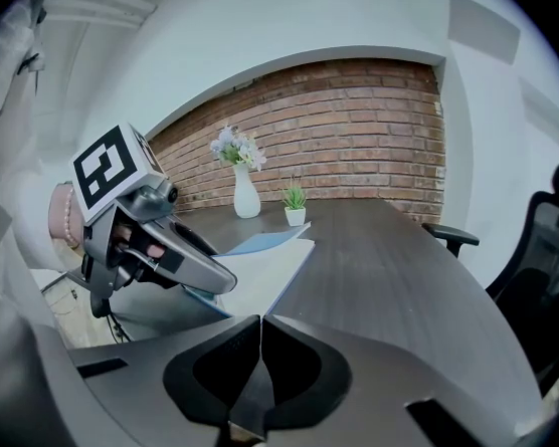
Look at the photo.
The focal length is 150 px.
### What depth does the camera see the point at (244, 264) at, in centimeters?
23.7

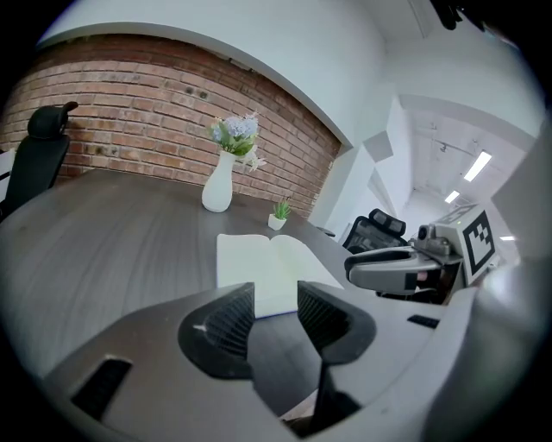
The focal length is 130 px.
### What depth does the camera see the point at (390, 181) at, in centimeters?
171.6

